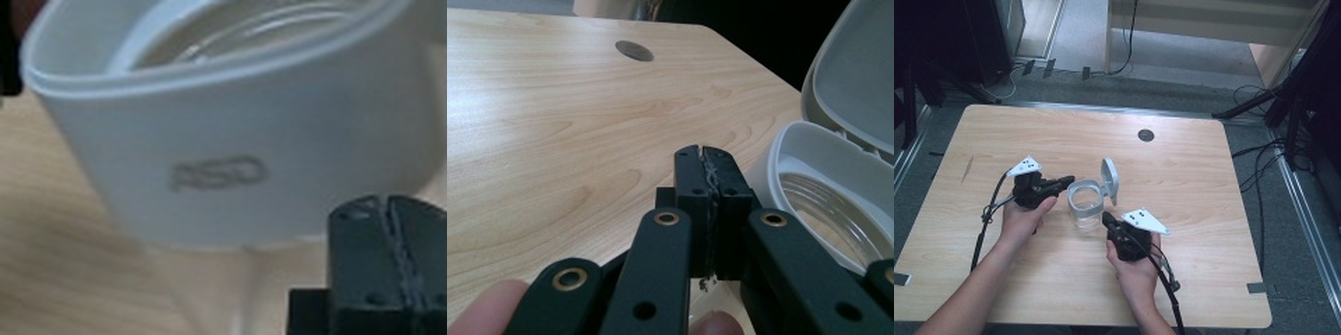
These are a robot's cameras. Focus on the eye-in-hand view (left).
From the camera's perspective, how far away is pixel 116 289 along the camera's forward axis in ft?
0.75

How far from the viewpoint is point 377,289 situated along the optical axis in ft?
0.27

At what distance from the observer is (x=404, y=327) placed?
0.08 meters

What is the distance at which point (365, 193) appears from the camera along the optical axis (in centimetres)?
12.0

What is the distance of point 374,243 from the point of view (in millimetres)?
93

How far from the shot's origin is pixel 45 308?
9.22 inches

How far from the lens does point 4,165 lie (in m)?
0.32

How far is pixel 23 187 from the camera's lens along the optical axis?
29.8 cm
